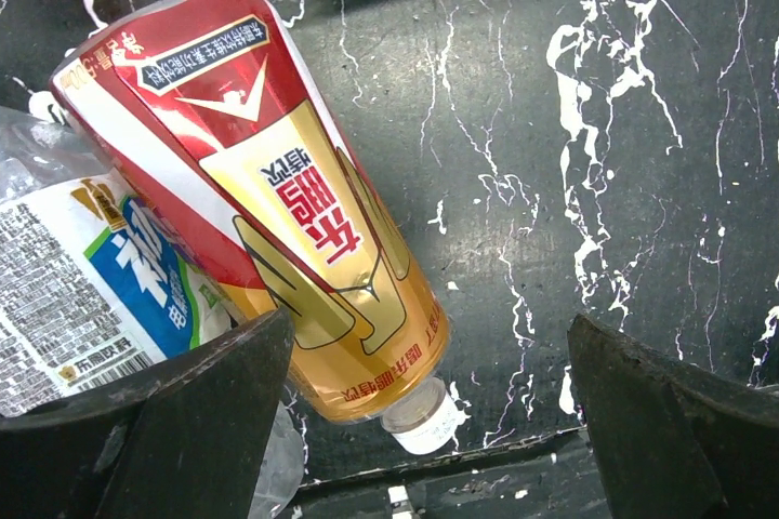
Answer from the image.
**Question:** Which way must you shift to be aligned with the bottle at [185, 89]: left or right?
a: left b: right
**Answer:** a

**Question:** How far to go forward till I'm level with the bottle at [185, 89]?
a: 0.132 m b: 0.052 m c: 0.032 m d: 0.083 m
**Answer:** c

